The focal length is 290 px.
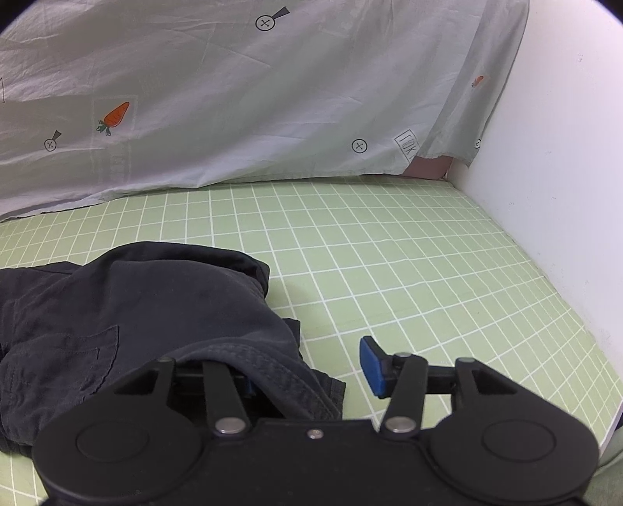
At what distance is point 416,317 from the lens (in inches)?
12.97

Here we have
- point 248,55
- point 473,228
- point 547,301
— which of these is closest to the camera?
point 248,55

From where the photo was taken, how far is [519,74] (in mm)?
396

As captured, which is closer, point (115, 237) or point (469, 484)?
point (469, 484)

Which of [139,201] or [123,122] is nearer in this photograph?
[123,122]

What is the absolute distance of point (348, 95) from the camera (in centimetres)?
40.8

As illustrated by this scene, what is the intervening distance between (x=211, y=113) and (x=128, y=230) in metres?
0.213

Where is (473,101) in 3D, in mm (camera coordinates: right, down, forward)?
(328, -358, 475)

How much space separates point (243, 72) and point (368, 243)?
316 millimetres

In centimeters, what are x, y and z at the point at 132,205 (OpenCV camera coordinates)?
(-30.1, -10.4, 39.3)

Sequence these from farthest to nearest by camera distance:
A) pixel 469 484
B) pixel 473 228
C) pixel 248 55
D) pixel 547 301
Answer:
pixel 473 228, pixel 547 301, pixel 248 55, pixel 469 484

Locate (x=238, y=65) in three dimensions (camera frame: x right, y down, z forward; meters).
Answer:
(-0.114, -0.291, 0.328)

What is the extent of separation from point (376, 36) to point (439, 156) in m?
0.312

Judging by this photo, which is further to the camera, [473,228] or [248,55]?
[473,228]

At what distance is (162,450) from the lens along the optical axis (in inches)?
1.69

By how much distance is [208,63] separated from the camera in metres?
0.311

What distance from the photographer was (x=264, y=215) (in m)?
0.426

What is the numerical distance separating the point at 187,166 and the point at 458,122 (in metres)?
0.545

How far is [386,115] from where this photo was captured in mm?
452

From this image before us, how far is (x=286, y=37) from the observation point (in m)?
0.314

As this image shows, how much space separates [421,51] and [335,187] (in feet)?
1.000

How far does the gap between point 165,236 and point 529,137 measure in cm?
68.6

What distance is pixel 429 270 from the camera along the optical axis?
15.68 inches
